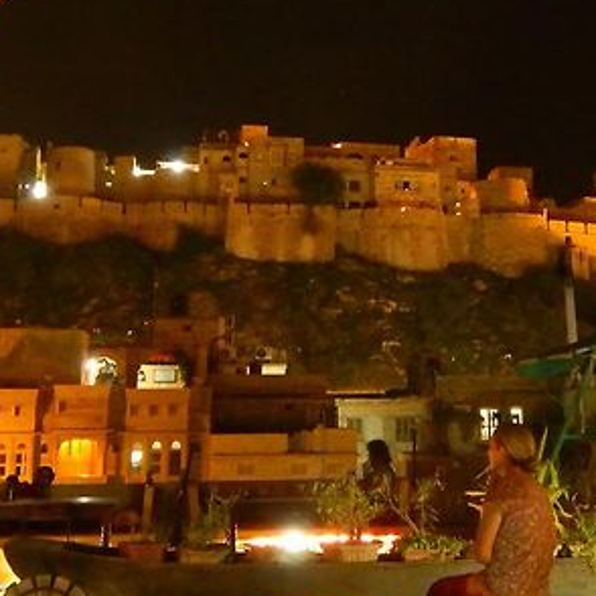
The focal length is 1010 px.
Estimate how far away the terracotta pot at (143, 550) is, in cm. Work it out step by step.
Edges: (118, 550), (164, 553)
Real span ~ 31.1 cm
Span in the image = sqrt((164 - 118)**2 + (553 - 550)**2) = 46 px
Depth = focal length * real span / span in the image = 1010 * 31.1 / 46 = 682.8 cm
